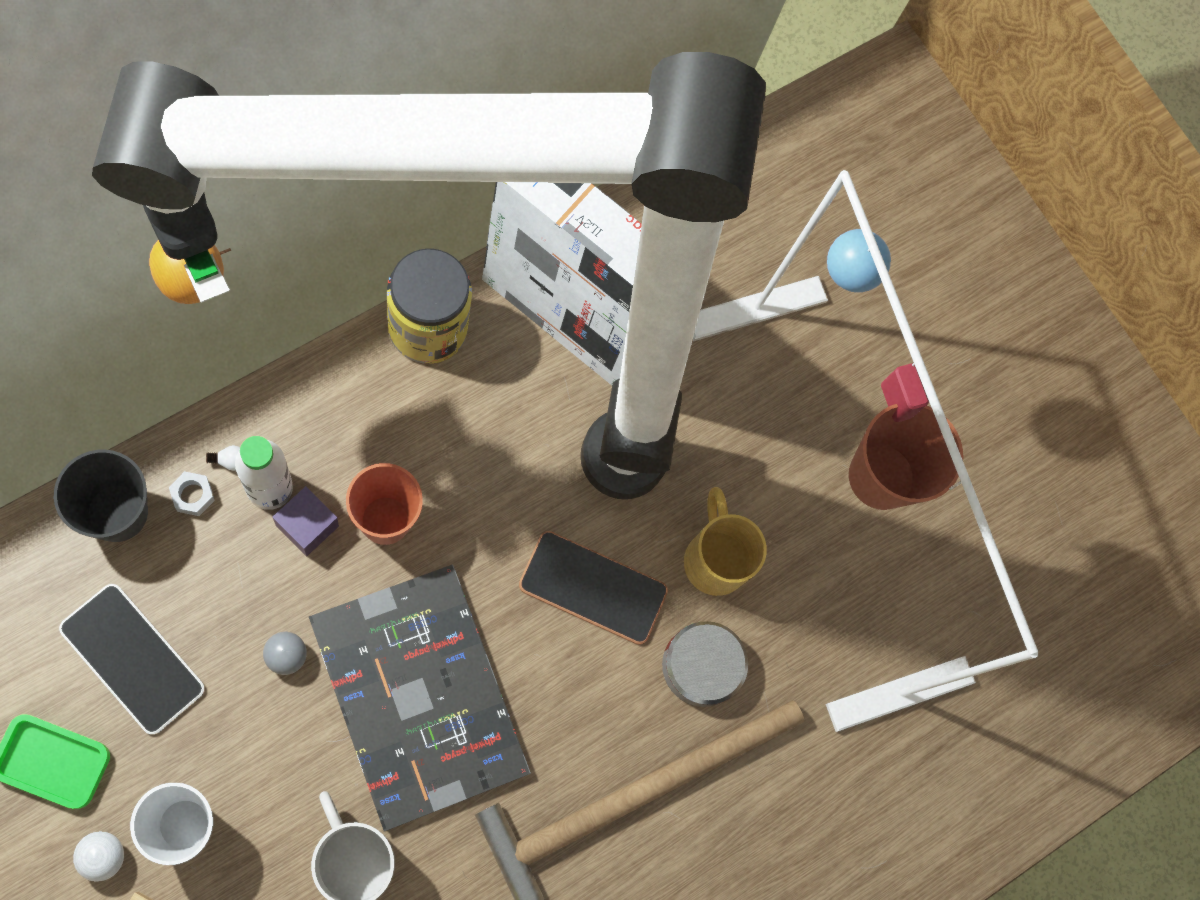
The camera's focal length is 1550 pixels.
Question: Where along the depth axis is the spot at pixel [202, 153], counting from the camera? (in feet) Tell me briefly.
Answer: 3.4 feet or so.

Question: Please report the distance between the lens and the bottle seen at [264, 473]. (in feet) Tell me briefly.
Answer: It's 4.8 feet away.

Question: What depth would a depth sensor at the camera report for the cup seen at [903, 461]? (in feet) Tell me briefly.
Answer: Its depth is about 4.7 feet.

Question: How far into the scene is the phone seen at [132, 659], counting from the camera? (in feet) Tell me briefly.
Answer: I'd say 5.0 feet.

